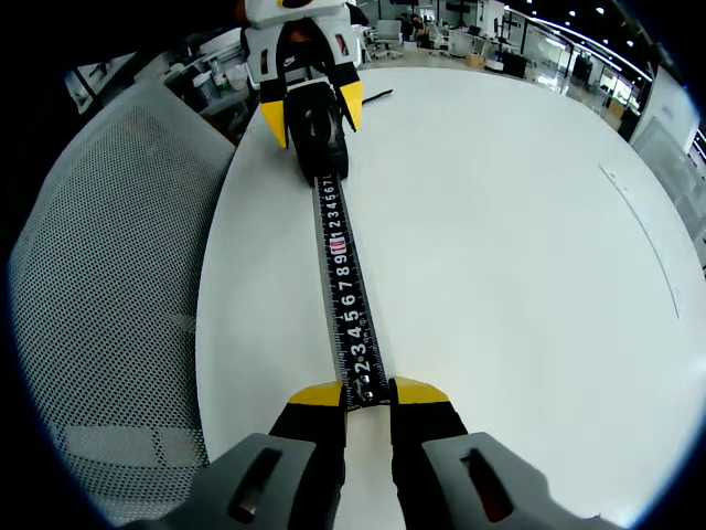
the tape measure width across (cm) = 2.5
